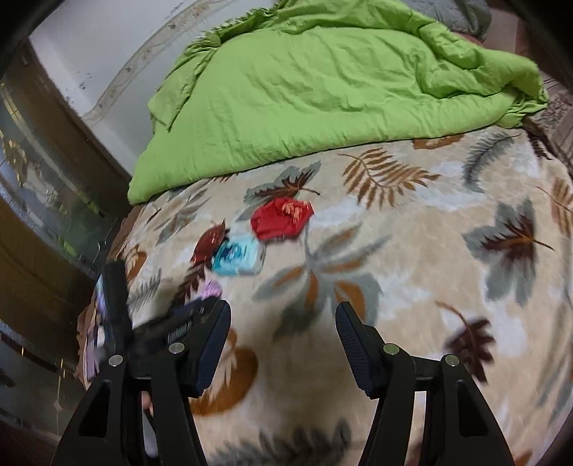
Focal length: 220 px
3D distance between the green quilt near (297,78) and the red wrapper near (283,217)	35 centimeters.
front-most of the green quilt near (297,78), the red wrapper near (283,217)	The red wrapper.
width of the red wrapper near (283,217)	8 centimeters.
